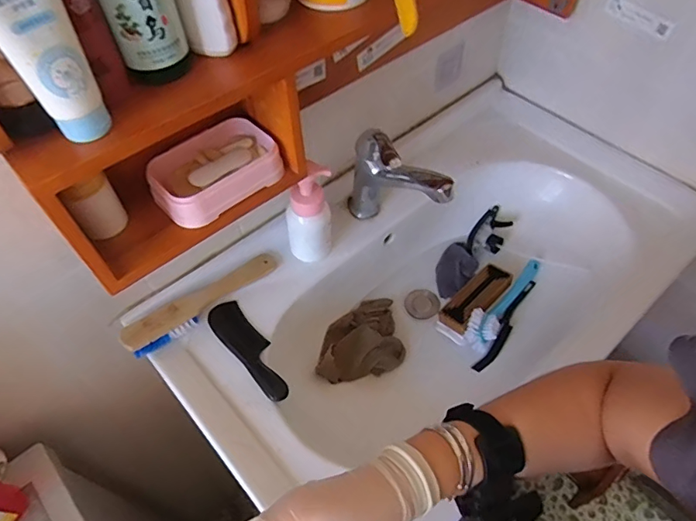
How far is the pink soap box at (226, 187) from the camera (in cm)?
52.5
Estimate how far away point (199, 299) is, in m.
0.662
